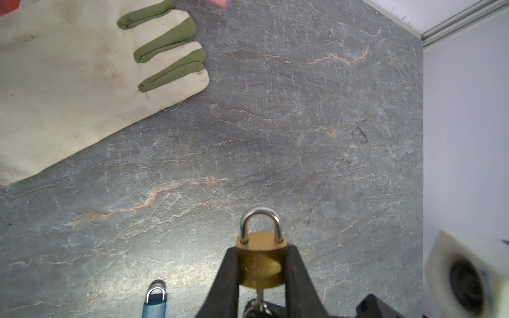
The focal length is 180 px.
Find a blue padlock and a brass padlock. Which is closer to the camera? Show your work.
Blue padlock: at (154, 306), depth ≈ 21.4 cm
Brass padlock: at (260, 246), depth ≈ 8.5 cm
Depths: 8.5 < 21.4
Closer: brass padlock
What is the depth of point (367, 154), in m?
0.381
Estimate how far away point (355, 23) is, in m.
0.392
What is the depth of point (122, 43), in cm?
21.5
